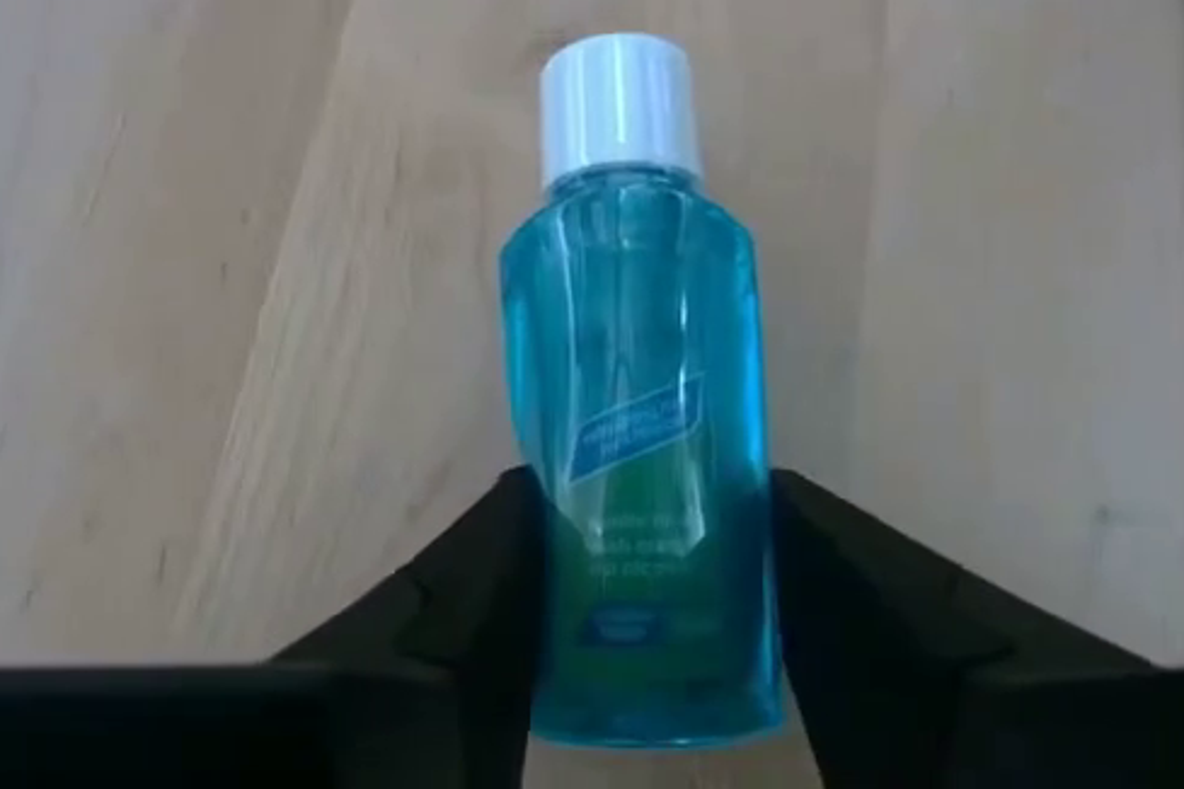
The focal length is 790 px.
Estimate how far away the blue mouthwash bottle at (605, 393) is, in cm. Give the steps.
True size ≈ 3.0 cm
Edge pixels: (510, 400), (761, 382)
Size in the image = sqrt((761 - 510)^2 + (400 - 382)^2) = 252 px
Distance from the camera = focal length * true size / size in the image = 790 * 3.0 / 252 = 9.4 cm
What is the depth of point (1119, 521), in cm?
10.1
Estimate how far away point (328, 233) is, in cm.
11.9
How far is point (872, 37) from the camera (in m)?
0.12
